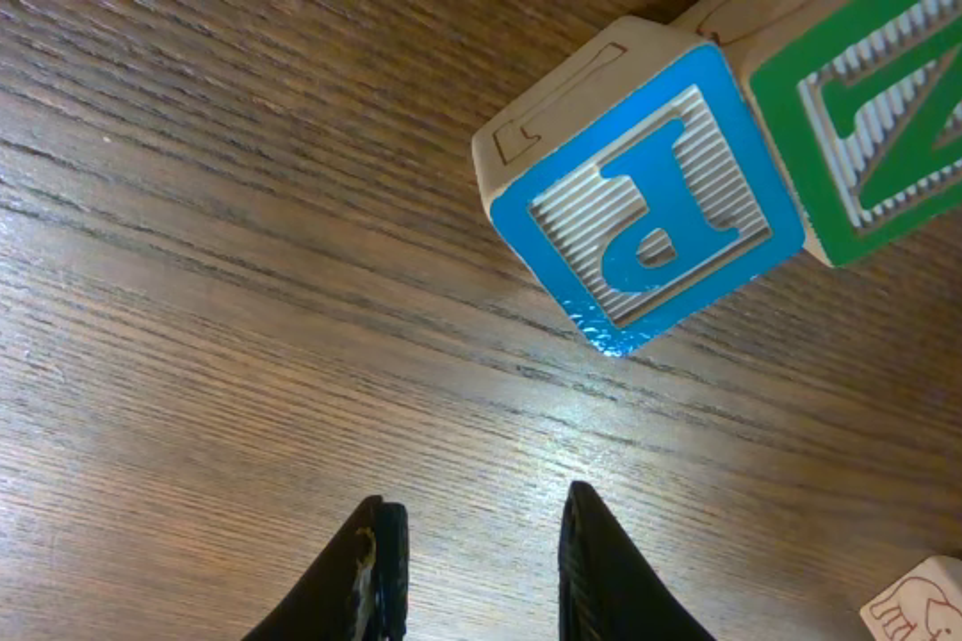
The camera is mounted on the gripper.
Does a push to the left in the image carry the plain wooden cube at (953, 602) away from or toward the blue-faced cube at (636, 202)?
Toward
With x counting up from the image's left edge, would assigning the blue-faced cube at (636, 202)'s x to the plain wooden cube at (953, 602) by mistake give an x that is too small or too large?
Too small
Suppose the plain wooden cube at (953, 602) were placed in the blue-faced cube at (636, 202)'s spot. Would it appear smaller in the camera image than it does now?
No
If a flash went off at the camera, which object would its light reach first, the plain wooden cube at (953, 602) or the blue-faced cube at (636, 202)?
The blue-faced cube
